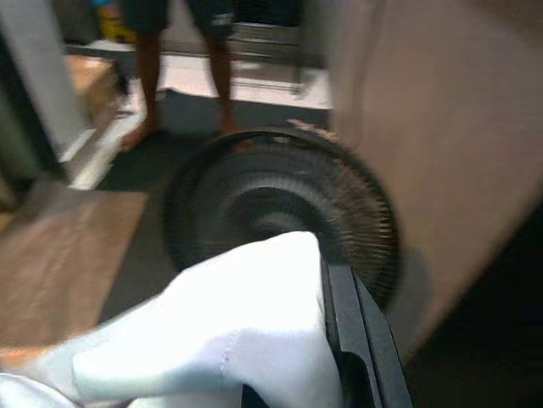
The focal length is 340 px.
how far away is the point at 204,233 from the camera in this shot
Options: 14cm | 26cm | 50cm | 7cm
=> 50cm
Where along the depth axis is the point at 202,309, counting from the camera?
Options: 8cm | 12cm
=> 8cm
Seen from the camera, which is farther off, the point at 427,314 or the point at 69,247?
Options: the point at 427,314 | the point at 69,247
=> the point at 69,247
